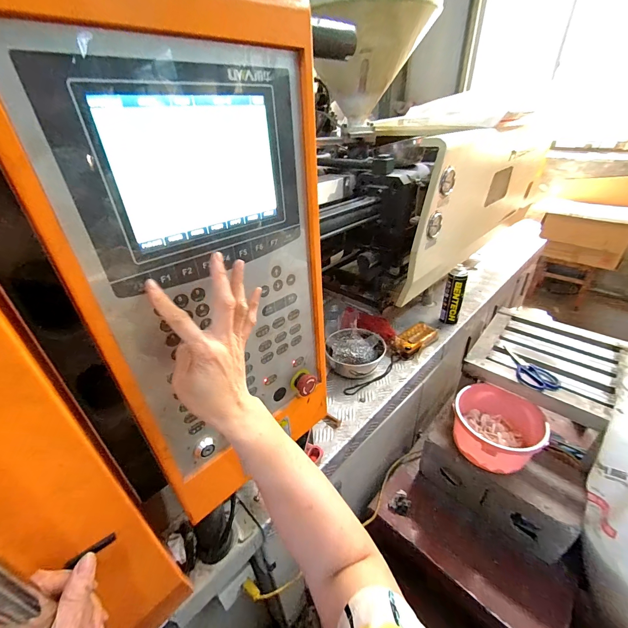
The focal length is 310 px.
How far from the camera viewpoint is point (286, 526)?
32.8cm

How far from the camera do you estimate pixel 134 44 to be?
23.6 cm

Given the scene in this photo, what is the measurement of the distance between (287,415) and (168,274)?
12.59 inches

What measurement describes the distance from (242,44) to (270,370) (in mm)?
380

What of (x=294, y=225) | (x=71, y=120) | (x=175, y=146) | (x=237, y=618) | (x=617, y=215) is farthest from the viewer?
(x=617, y=215)

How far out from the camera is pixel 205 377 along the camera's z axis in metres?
0.29

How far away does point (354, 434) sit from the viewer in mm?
765

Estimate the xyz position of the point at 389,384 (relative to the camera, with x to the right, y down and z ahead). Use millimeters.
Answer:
(216, 201, 890)

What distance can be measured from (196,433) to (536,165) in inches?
63.52

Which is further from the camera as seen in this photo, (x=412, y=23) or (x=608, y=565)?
(x=412, y=23)

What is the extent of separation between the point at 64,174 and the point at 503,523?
111.3 centimetres

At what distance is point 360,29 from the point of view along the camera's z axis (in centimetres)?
78.8

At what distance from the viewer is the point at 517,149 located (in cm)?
104.2

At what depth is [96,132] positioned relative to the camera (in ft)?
0.78

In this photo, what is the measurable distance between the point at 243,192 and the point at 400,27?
32.23 inches

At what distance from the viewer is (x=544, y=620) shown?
2.383ft

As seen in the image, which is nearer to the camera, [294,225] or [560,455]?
[294,225]

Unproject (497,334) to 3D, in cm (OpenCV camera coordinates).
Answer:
(59.9, 6.6, 101.3)

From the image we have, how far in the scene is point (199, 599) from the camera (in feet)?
1.78

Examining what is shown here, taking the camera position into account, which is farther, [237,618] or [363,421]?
[237,618]

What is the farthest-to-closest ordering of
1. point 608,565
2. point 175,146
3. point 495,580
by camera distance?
point 495,580, point 608,565, point 175,146

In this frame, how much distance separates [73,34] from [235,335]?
0.25 meters

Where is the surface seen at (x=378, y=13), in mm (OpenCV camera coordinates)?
(159, -738, 763)
